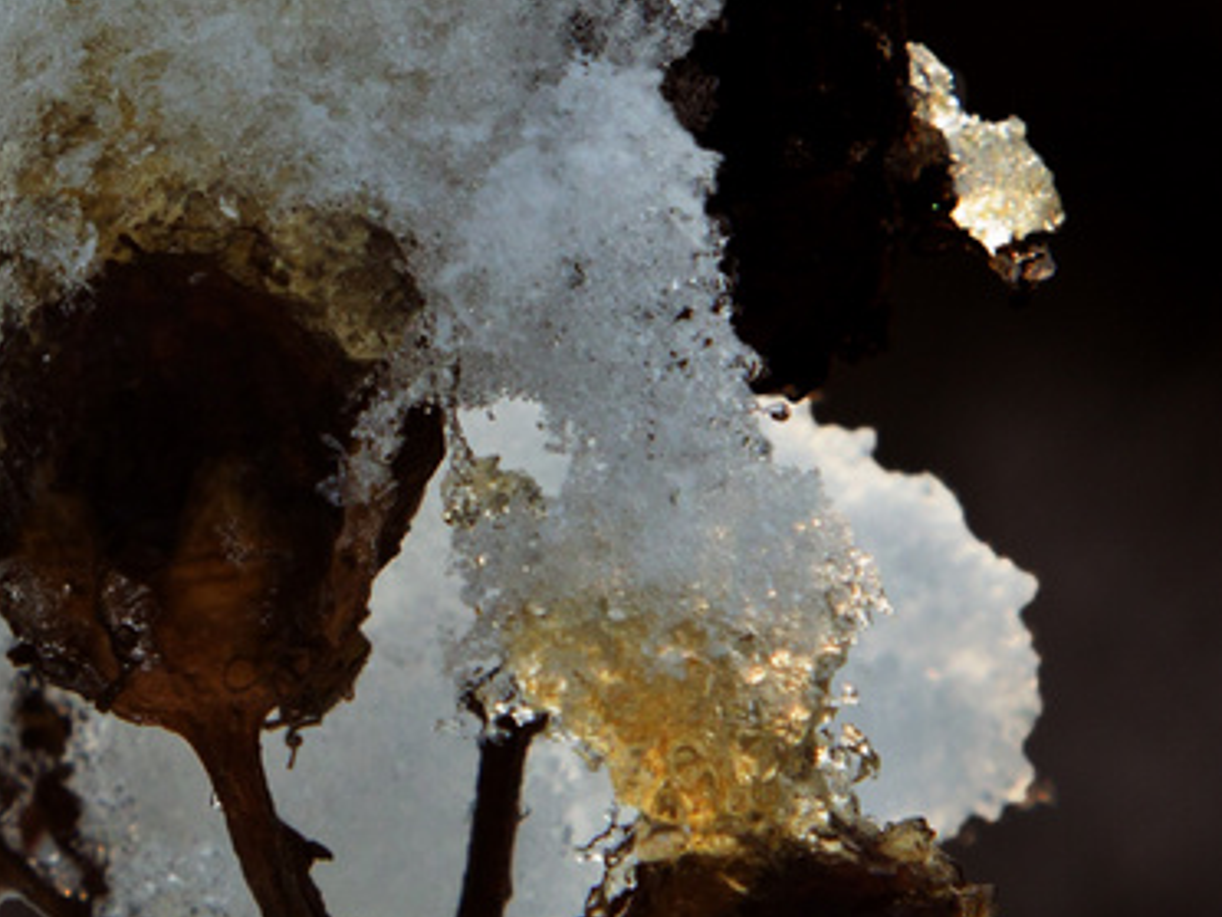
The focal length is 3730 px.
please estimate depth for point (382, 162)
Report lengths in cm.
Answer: 8.3
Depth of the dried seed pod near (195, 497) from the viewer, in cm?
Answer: 8.2
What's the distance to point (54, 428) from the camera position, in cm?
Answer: 8.2
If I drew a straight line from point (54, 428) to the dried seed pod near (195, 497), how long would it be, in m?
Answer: 0.003
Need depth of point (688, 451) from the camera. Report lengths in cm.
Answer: 8.4
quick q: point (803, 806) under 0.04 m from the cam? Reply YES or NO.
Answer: NO
